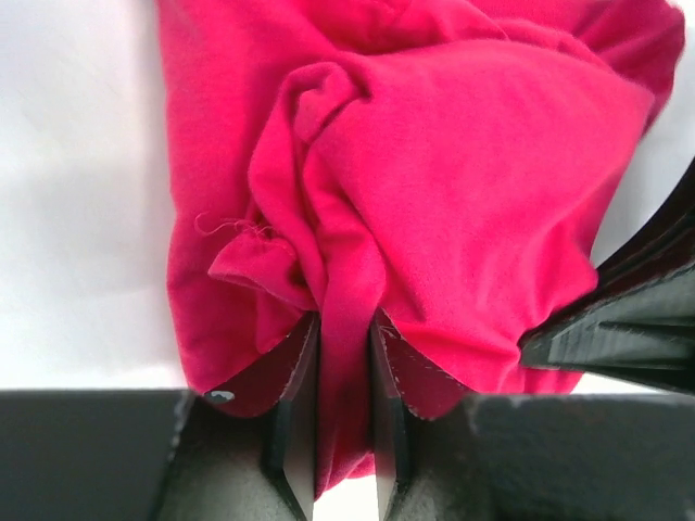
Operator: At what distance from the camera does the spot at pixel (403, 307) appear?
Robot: Roughly 14.9 cm
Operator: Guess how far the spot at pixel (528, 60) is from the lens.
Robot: Roughly 15.2 cm
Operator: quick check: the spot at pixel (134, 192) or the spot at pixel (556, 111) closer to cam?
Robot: The spot at pixel (134, 192)
